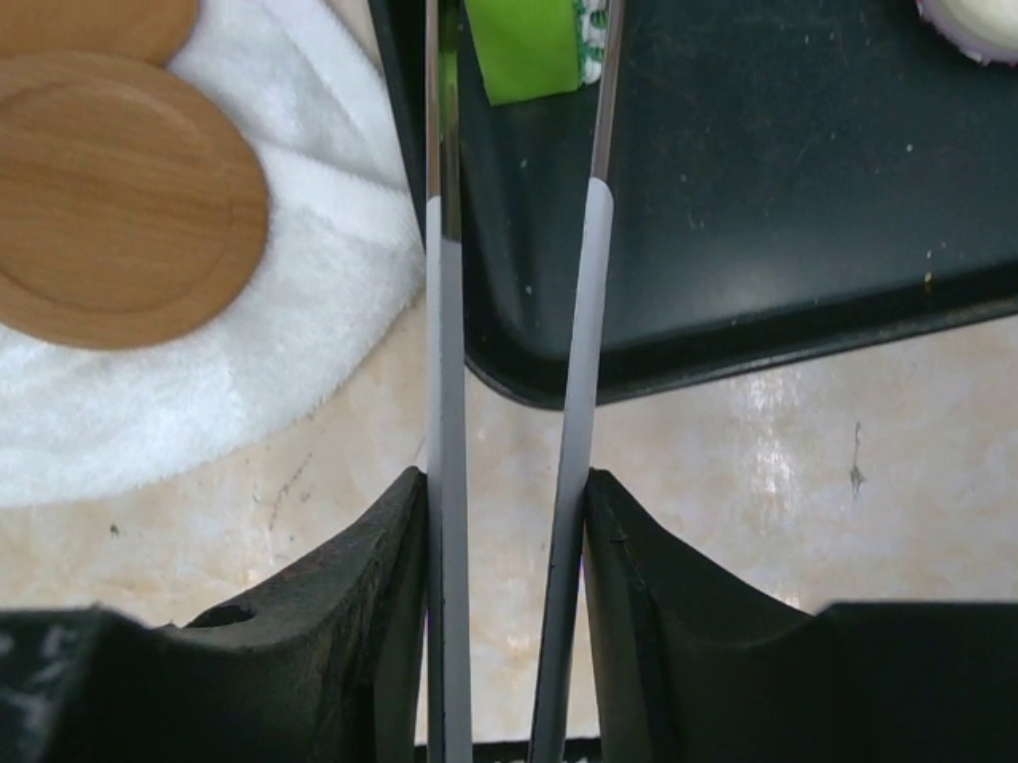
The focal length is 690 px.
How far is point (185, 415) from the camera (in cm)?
22.1
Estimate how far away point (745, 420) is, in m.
0.230
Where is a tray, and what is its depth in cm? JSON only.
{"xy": [882, 191], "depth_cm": 22.1}
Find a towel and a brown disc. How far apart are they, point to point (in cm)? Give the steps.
Towel: pixel (10, 420), depth ≈ 21.0 cm
Brown disc: pixel (85, 183), depth ≈ 19.8 cm
Difference in the image plane ≈ 7.6 cm
Depth difference = 21.0 − 19.8 = 1.2 cm
Straight-line distance = √(difference in the image plane² + depth difference²) = √(7.6² + 1.2²) = 7.7 cm
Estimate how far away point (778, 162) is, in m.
0.223
